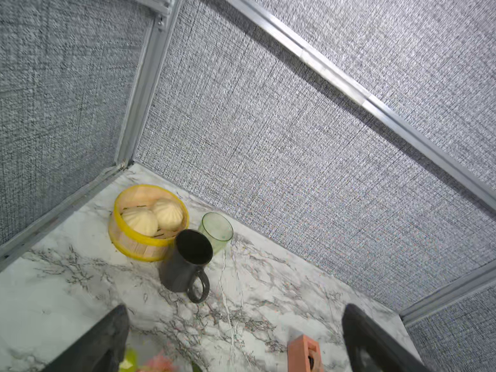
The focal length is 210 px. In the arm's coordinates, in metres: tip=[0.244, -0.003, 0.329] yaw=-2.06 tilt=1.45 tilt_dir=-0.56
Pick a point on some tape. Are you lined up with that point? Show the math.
Tape: at (303, 358)
Spot straight below the gripper: below the image
Error right in the image: about 0.319 m
Error up in the image: about 0.124 m
Image right, in the arm's axes = (cos(yaw), sin(yaw)) = (cos(-2.06), sin(-2.06)) = (-0.470, -0.883)
Image up, in the arm's axes = (-sin(yaw), cos(yaw)) = (0.883, -0.470)
Move = error right * image right + error up * image up = 0.319 * (-0.470, -0.883) + 0.124 * (0.883, -0.470) = (-0.040, -0.340) m
New position = tip + move = (0.244, -0.003) + (-0.040, -0.340) = (0.204, -0.343) m
Length of the move = sqrt((-0.040)^2 + (-0.340)^2) = 0.342 m
Lined up (within 0.02 m)? 0.342 >= 0.02, so no
